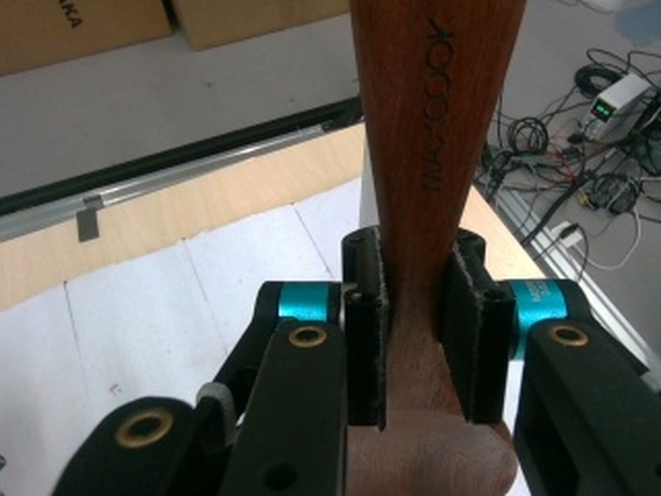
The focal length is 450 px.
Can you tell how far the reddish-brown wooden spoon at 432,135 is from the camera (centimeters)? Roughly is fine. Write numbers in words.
seven centimetres

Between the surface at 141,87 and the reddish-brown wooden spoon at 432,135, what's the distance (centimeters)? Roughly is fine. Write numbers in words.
one hundred seventy centimetres

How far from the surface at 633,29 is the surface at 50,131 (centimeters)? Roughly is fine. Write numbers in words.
two hundred twenty-six centimetres

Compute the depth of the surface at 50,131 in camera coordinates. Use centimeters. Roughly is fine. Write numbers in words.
one hundred forty-five centimetres

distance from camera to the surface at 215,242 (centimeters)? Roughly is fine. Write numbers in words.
fifty centimetres

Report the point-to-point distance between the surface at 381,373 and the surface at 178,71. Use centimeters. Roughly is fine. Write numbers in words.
one hundred seventy-three centimetres

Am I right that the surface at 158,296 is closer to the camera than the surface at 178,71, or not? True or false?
true

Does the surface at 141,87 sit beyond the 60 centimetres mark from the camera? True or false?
true

